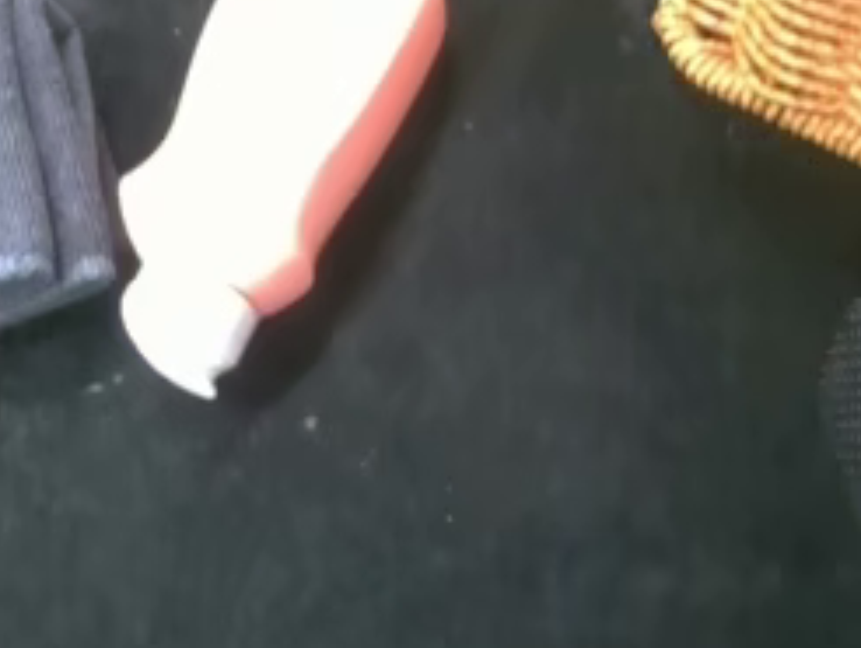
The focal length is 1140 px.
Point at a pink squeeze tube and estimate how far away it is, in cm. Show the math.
Position in the image: (320, 40)
Edge pixels: (181, 106), (351, 195)
Size in pixels = √((351 − 181)² + (195 − 106)²) = 192 px
Actual size ≈ 4.6 cm
Distance = focal length × actual size ÷ size in pixels = 1140 × 4.6 ÷ 192 = 27.3 cm
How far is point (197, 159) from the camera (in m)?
0.26
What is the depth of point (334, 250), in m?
0.27
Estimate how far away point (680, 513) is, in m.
0.23
